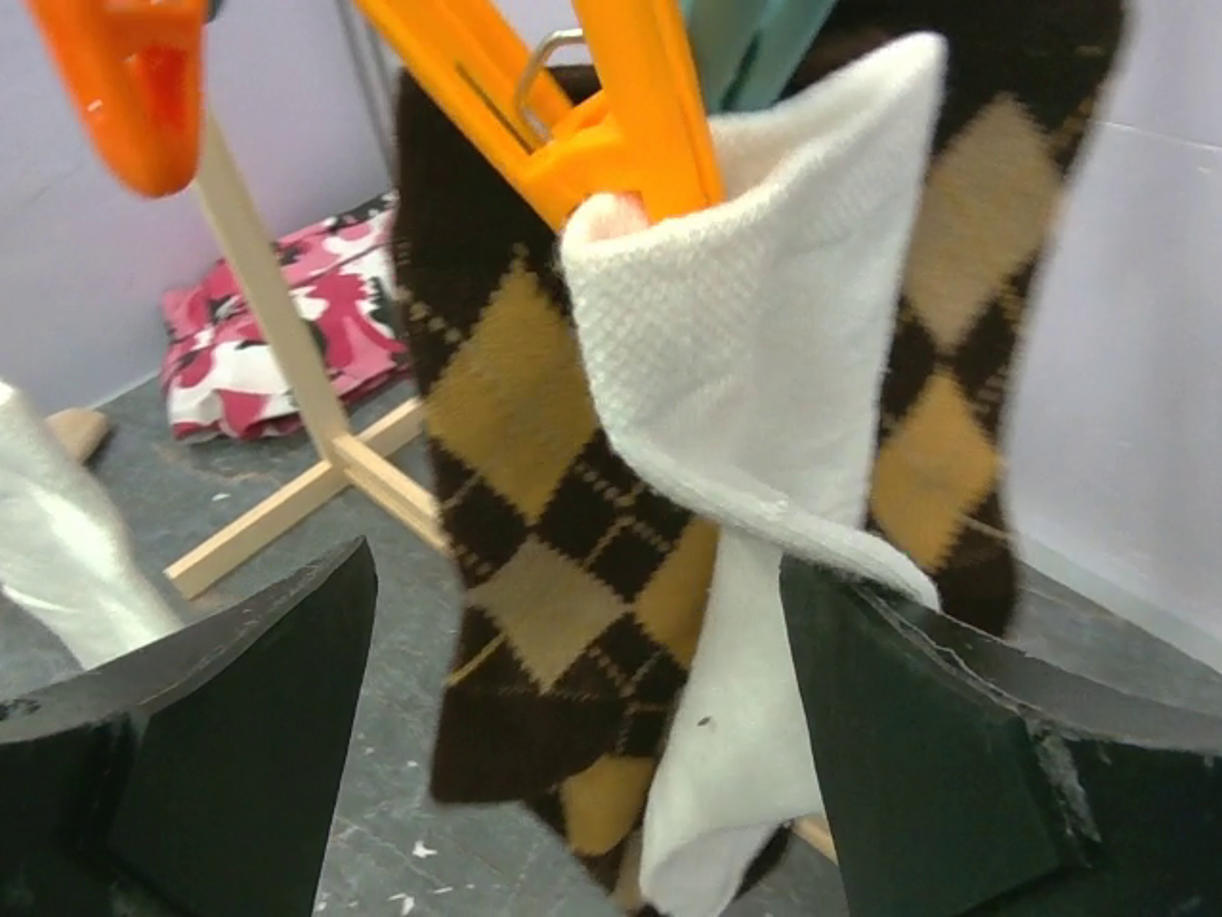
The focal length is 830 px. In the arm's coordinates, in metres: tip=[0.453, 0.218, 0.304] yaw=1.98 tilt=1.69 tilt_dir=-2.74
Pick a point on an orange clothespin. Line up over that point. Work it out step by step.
Orange clothespin: at (109, 75)
Going straight down, the gripper lands at: (577, 553)
Gap right in the image ~ -0.063 m
Gap up in the image ~ 0.031 m
Image right, in the arm's axes = (cos(yaw), sin(yaw)) = (cos(1.98), sin(1.98)) = (-0.398, 0.917)
Image up, in the arm's axes = (-sin(yaw), cos(yaw)) = (-0.917, -0.398)
Move = gap right * image right + gap up * image up = -0.063 * (-0.398, 0.917) + 0.031 * (-0.917, -0.398) = (-0.003, -0.070) m
New position = tip + move = (0.453, 0.218) + (-0.003, -0.070) = (0.450, 0.148) m
Length of the move = sqrt((-0.003)**2 + (-0.070)**2) = 0.070 m
Already lined up (within 0.02 m)? 0.070 >= 0.02, so no
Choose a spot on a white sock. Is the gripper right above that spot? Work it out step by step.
White sock: at (734, 297)
Going straight down, the gripper lands at: (577, 553)
Gap right in the image ~ 0.024 m
Gap up in the image ~ -0.013 m, after correcting for the viewing angle (in raw pixels, the point is above the landing spot)
Image right, in the arm's axes = (cos(yaw), sin(yaw)) = (cos(1.98), sin(1.98)) = (-0.398, 0.917)
Image up, in the arm's axes = (-sin(yaw), cos(yaw)) = (-0.917, -0.398)
Move = gap right * image right + gap up * image up = 0.024 * (-0.398, 0.917) + (-0.013) * (-0.917, -0.398) = (0.002, 0.027) m
New position = tip + move = (0.453, 0.218) + (0.002, 0.027) = (0.455, 0.245) m
Length of the move = sqrt(0.002**2 + 0.027**2) = 0.027 m
Lined up (within 0.02 m)? 0.027 >= 0.02, so no
